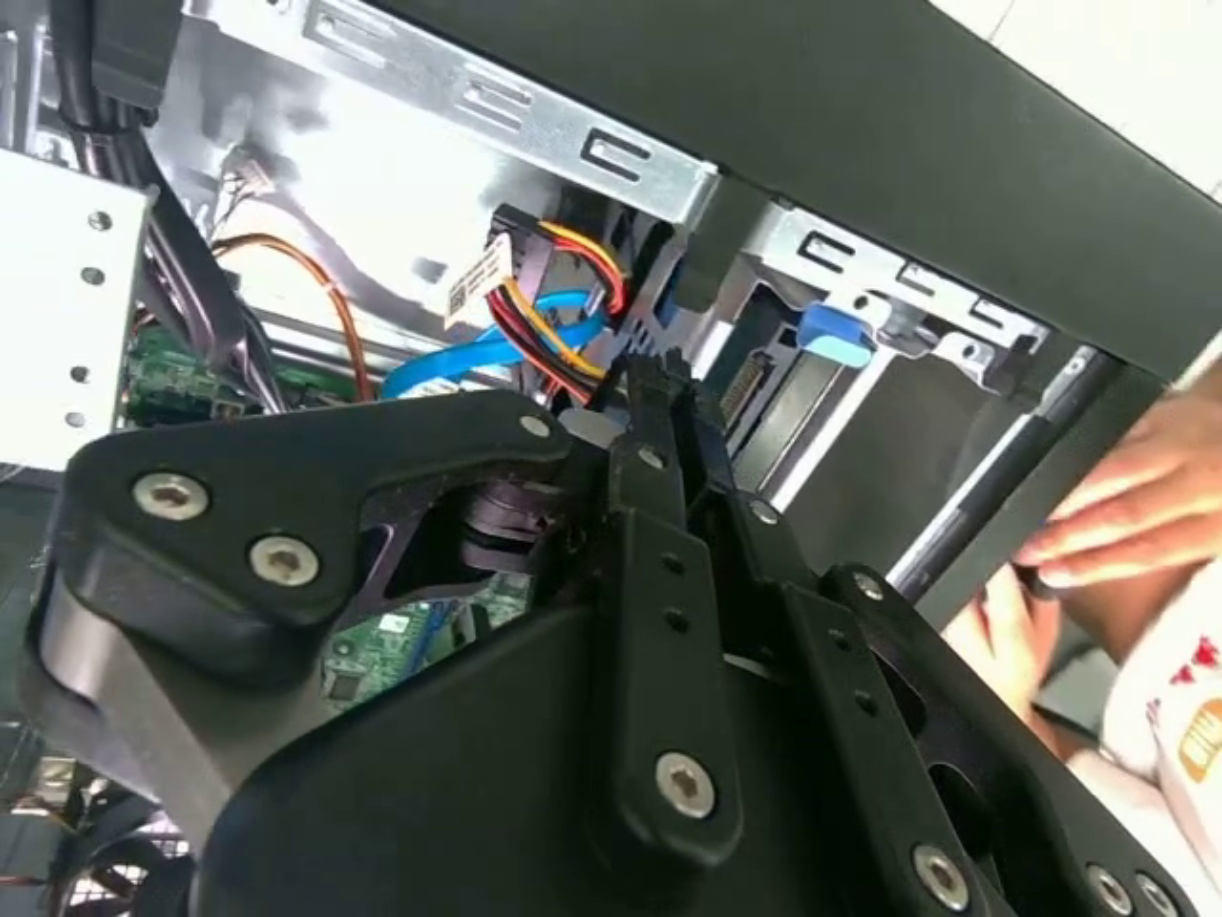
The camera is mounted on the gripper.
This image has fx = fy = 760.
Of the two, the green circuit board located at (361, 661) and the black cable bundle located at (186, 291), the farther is the green circuit board.
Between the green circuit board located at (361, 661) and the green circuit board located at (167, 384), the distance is eighteen centimetres.
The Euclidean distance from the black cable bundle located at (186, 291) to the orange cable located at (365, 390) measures eleven centimetres.
